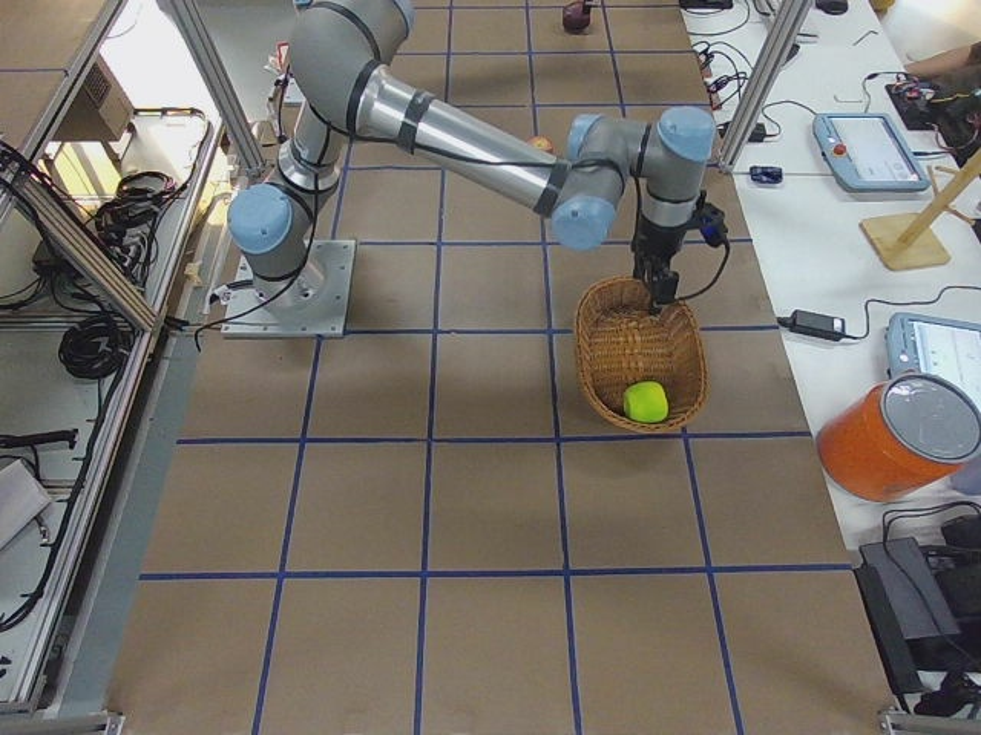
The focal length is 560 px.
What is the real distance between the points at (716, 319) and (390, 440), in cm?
72.1
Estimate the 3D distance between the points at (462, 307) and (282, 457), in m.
0.47
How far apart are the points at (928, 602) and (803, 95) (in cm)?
143.4
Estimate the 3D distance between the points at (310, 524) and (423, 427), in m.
0.26
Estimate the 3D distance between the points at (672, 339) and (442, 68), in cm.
107.0
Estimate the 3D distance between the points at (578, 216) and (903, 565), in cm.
80.9
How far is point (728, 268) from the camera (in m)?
1.26
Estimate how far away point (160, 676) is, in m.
0.87
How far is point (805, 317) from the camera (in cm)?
126.6
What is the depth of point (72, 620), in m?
1.65
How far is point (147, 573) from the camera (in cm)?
94.6
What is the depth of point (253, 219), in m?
1.02
